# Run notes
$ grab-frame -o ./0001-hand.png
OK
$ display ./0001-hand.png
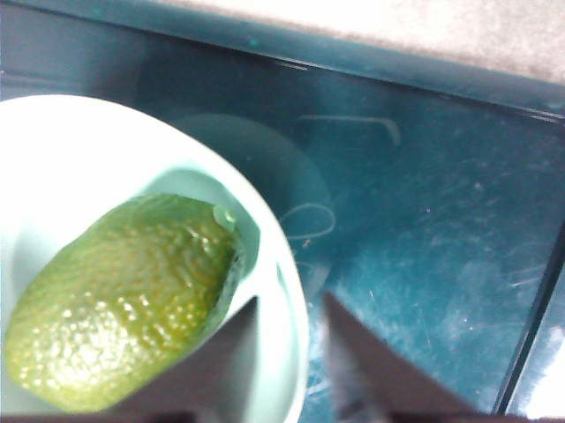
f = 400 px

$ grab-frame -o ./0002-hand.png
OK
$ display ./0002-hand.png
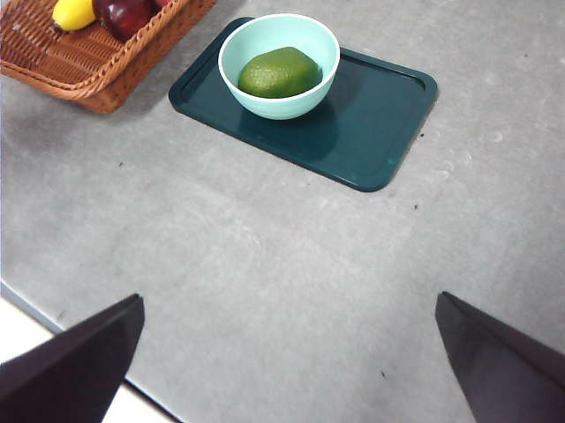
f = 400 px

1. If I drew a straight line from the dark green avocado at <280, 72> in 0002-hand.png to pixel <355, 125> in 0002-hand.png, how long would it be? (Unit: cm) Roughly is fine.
10 centimeters
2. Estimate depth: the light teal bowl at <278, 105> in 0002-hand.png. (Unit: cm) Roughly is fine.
38 centimeters
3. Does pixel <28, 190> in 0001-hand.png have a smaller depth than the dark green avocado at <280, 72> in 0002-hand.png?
Yes
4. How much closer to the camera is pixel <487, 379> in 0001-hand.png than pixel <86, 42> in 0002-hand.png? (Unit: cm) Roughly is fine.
36 centimeters
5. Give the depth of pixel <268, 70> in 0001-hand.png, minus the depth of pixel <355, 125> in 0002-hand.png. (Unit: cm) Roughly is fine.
-28 centimeters
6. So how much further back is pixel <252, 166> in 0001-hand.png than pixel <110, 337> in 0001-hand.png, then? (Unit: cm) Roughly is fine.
5 centimeters
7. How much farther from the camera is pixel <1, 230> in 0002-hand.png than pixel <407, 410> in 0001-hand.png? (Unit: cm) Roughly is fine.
33 centimeters
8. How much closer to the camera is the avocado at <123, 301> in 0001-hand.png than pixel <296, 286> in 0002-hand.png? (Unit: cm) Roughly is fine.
25 centimeters
